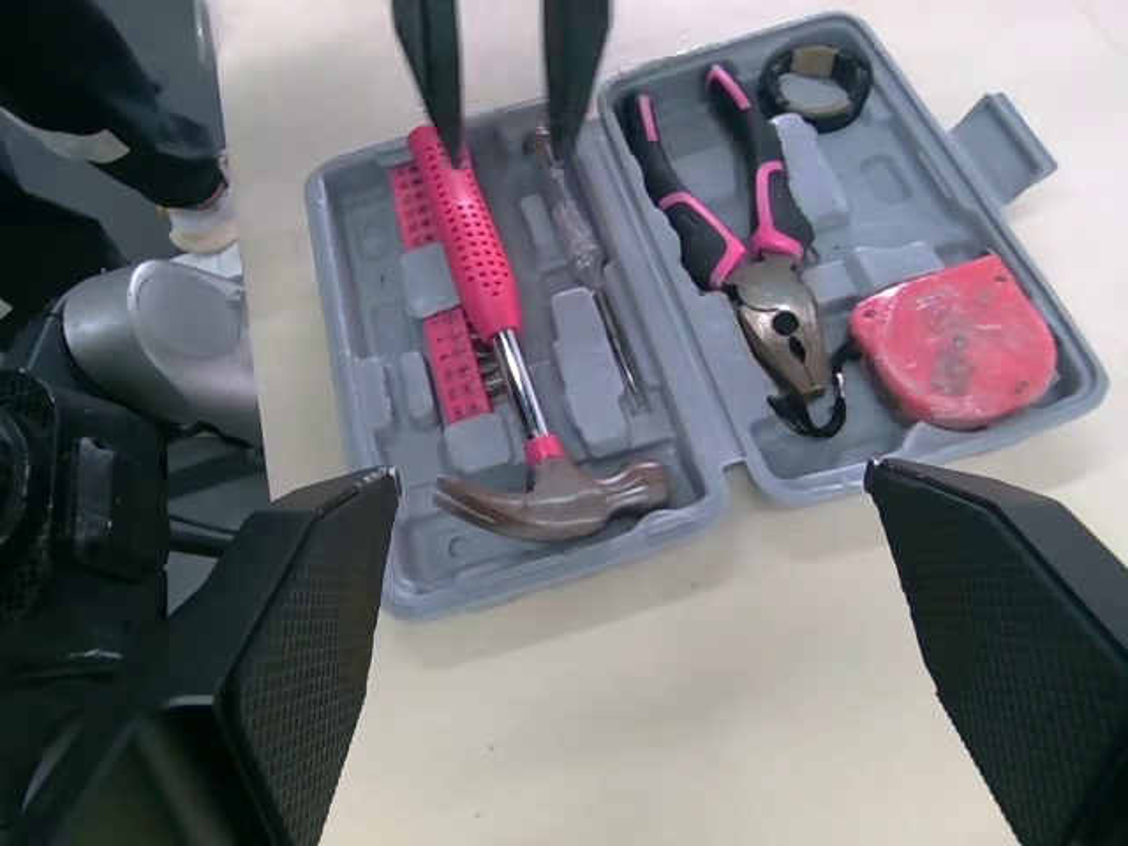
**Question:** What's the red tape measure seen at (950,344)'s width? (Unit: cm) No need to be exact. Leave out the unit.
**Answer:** 6

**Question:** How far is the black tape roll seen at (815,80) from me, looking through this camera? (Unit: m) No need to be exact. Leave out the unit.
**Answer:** 0.29

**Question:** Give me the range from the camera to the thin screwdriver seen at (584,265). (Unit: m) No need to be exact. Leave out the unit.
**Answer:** 0.26

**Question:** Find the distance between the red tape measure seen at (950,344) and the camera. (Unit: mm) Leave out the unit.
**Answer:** 222

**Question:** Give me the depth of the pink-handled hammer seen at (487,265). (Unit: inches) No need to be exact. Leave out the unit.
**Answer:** 10

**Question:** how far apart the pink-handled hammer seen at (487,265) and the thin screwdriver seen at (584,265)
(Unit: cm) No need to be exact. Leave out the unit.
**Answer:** 4

